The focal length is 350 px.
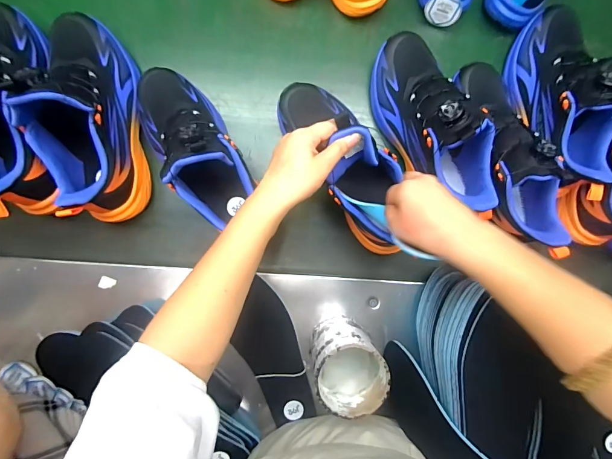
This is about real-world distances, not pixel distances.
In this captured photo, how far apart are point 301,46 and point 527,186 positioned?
0.383m

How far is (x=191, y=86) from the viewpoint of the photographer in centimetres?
46.4

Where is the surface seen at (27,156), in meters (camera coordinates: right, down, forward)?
(-0.314, -0.083, 0.417)

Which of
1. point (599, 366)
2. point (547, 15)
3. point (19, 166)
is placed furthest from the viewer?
point (547, 15)

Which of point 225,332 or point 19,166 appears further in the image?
point 19,166

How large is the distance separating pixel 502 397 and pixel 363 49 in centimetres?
48.0

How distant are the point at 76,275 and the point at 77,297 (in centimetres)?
4.4

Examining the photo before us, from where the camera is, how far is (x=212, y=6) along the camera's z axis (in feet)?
1.663

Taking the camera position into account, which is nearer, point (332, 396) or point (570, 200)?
point (332, 396)

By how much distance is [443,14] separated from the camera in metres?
0.486

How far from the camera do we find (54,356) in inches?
18.75

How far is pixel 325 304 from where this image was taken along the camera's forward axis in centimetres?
58.0

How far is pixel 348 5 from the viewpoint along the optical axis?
0.490 m

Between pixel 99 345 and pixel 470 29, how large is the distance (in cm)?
67.8

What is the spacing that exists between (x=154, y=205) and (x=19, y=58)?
226mm

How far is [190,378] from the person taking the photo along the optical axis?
297 mm

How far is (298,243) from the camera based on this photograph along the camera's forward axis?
0.507 metres

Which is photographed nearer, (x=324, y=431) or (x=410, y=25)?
(x=324, y=431)

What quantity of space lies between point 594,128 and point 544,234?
0.550 feet

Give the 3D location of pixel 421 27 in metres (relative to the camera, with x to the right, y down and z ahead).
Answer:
(0.173, -0.302, 0.516)

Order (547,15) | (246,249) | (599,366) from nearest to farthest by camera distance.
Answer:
1. (599,366)
2. (246,249)
3. (547,15)

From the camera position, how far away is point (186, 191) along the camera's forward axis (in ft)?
1.374

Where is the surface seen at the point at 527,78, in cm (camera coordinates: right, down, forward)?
(31.0, -21.1, 47.4)
